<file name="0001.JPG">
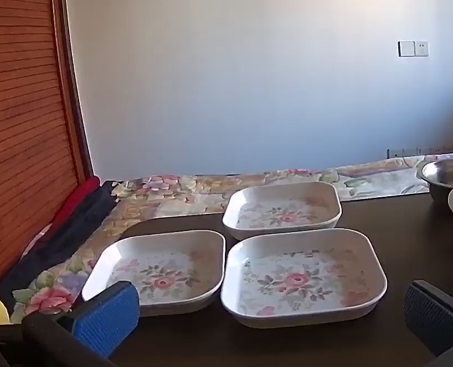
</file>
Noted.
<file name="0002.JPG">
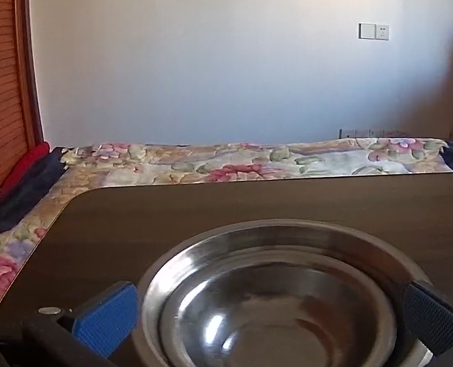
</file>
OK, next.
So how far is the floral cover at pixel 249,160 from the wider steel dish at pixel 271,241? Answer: Straight line: 1.12 metres.
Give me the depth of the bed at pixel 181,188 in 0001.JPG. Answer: Looks like 1.47 metres.
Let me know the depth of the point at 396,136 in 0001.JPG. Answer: About 2.10 metres from the camera.
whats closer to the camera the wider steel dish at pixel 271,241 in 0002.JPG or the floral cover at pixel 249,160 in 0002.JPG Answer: The wider steel dish is in front.
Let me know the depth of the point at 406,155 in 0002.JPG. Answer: About 1.36 metres from the camera.
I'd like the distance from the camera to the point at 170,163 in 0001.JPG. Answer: It's roughly 2.33 metres from the lens.
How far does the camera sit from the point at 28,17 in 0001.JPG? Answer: That's 1.04 metres.
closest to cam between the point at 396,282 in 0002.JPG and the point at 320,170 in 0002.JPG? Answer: The point at 396,282 in 0002.JPG is the nearer one.
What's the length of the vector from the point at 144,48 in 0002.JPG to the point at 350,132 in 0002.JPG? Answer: They're about 1.21 metres apart.
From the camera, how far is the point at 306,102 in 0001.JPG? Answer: Estimated at 2.12 metres.
